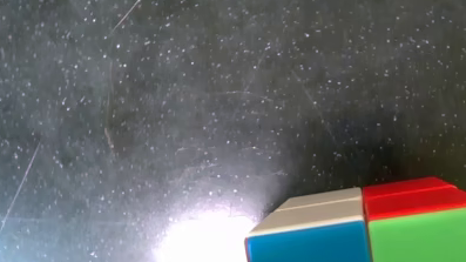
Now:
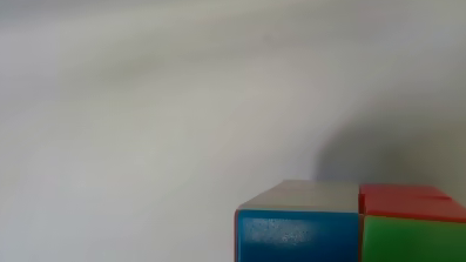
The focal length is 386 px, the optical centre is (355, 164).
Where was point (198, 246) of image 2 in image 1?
out of view
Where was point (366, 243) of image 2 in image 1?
moved
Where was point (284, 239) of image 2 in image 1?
moved
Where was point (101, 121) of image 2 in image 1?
out of view
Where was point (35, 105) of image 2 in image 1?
out of view
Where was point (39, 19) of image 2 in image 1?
out of view
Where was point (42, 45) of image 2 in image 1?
out of view
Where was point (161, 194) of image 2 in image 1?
out of view
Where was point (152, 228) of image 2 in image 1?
out of view
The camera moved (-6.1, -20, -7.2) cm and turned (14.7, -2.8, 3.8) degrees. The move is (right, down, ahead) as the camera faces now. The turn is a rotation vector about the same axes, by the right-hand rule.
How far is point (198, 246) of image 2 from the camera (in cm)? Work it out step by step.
In image 1: out of view, so can't triangulate
Depth ≈ 15.5 cm
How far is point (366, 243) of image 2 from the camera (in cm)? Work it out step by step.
In image 1: it moved, so can't triangulate
Depth ≈ 8.1 cm
